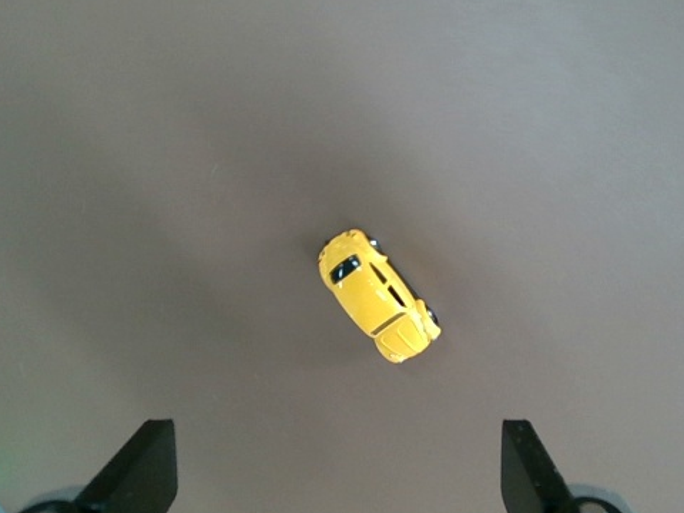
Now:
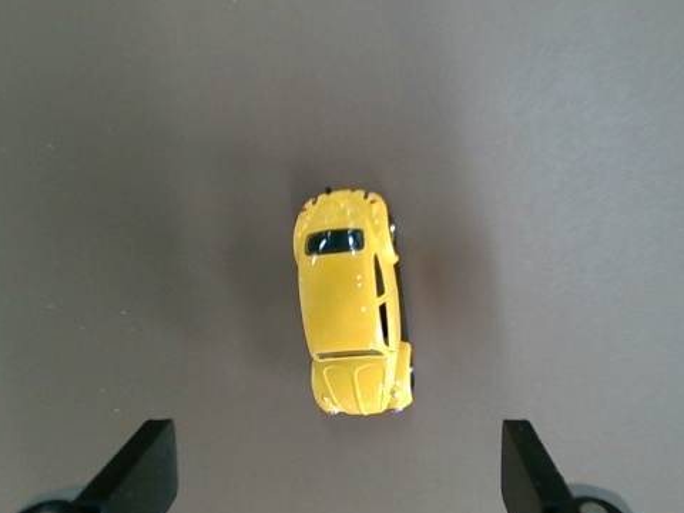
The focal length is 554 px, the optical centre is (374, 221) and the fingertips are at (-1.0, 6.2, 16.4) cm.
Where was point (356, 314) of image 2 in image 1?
[378, 300]
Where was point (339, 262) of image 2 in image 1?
[354, 278]
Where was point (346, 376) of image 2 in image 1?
[395, 336]
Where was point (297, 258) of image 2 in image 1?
[331, 289]
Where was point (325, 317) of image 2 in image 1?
[364, 311]
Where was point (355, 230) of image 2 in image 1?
[353, 256]
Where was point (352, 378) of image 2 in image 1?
[398, 335]
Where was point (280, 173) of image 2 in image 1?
[294, 249]
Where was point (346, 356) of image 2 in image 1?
[387, 325]
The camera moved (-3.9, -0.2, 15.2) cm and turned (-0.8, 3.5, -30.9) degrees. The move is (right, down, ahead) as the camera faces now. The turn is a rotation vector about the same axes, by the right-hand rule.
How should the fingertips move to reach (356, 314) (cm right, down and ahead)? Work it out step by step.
In image 1: (378, 300)
Lens distortion: small
Without the rotation = (378, 300) rotated by (0.8, -3.5, 30.9) degrees = (307, 275)
Disparity in x = 307 - 356 = -49 px
Pixels from centre = 307 - 374 = -67 px
Depth = (focal length × move right - pixels from centre × move ahead) / disparity = (554 × (-3.9) - (-67) × 15.2) / (-49) = (-2160.6 - (-1018.4)) / (-49) = -1142.2 / (-49) = 23.3 cm
Right of the camera = (x - centre x) × depth / focal length = (356 - 374) × 23.3 / 554 = -0.8 cm
Down from the camera = (y - centre y) × depth / focal length = (314 - 221) × 23.3 / 554 = 3.9 cm
From the fingertips = (right, down, depth) - fingertips = (-0.8, 3.9, 23.3) - (-1.0, 6.2, 16.4) = (0.2, -2.3, 6.9) cm
Between the fingers? no
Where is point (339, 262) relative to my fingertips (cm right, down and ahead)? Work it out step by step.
In image 1: (354, 278)
Lens distortion: small
Without the rotation = (354, 278) rotated by (0.8, -3.5, 30.9) degrees = (297, 243)
Disparity in x = 297 - 339 = -42 px
Pixels from centre = 297 - 374 = -77 px
Depth = (focal length × move right - pixels from centre × move ahead) / disparity = (554 × (-3.9) - (-77) × 15.2) / (-42) = (-2160.6 - (-1170.4)) / (-42) = -990.2 / (-42) = 23.6 cm
Right of the camera = (x - centre x) × depth / focal length = (339 - 374) × 23.6 / 554 = -1.5 cm
Down from the camera = (y - centre y) × depth / focal length = (262 - 221) × 23.6 / 554 = 1.7 cm
From the fingertips = (right, down, depth) - fingertips = (-1.5, 1.7, 23.6) - (-1.0, 6.2, 16.4) = (-0.5, -4.5, 7.2) cm
Between the fingers? no
